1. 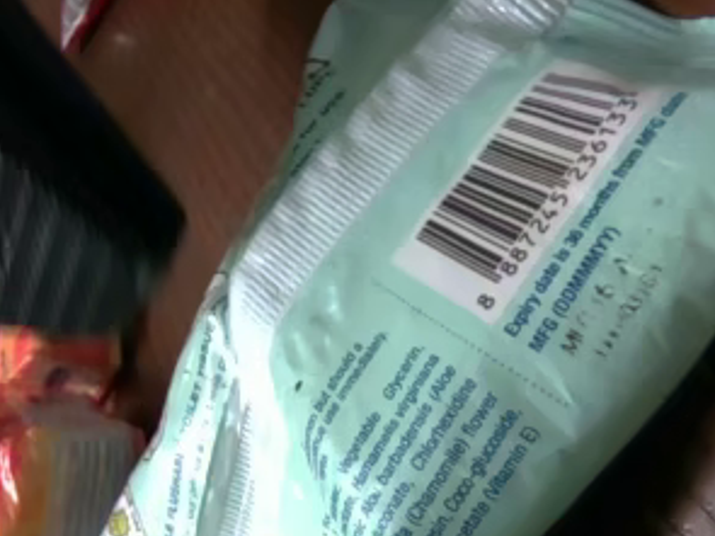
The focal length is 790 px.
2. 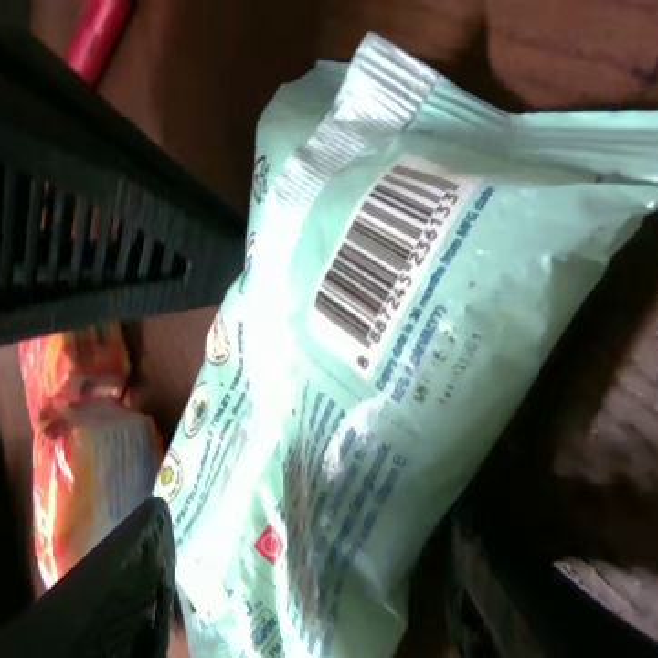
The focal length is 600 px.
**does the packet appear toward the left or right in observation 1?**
Right.

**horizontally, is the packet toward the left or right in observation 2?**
Right.

